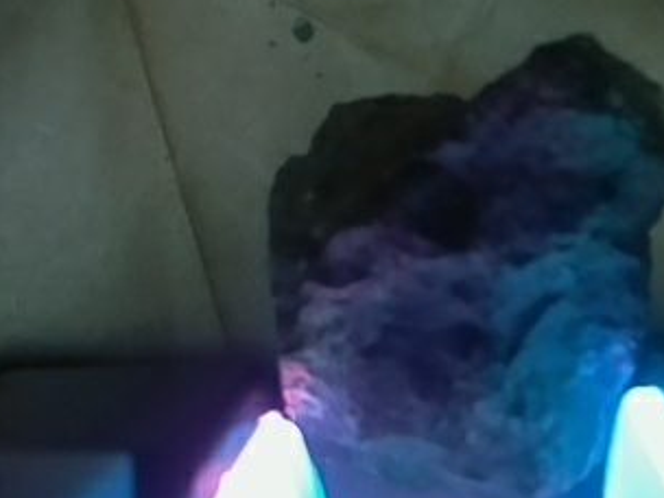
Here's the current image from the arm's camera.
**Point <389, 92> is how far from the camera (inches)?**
It's 3 inches away.

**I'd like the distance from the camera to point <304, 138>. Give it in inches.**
I'd say 3 inches.

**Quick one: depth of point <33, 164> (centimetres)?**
It's about 6 centimetres away.

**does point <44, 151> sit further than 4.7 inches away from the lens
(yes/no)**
no

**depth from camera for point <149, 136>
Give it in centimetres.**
About 7 centimetres.

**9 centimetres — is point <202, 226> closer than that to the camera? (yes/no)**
yes

